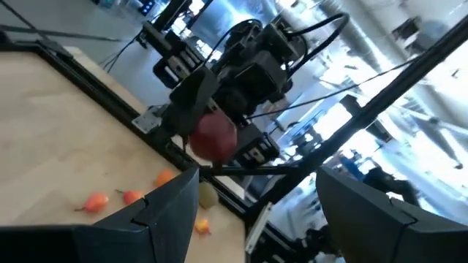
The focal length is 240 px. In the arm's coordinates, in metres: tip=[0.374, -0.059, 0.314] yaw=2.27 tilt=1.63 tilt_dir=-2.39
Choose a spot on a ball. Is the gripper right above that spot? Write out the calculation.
Ball: at (213, 136)
Spot straight below the gripper: below the picture
Error right in the picture: about -0.013 m
Error up in the picture: about 0.107 m
Picture right, in the arm's axes = (cos(yaw), sin(yaw)) = (cos(2.27), sin(2.27)) = (-0.644, 0.765)
Picture up, in the arm's axes = (-sin(yaw), cos(yaw)) = (-0.765, -0.644)
Move = error right * picture right + error up * picture up = -0.013 * (-0.644, 0.765) + 0.107 * (-0.765, -0.644) = (-0.073, -0.079) m
New position = tip + move = (0.374, -0.059) + (-0.073, -0.079) = (0.301, -0.138) m
Distance to move = sqrt((-0.073)^2 + (-0.079)^2) = 0.108 m
Lined up (within 0.02 m)? 0.108 >= 0.02, so no
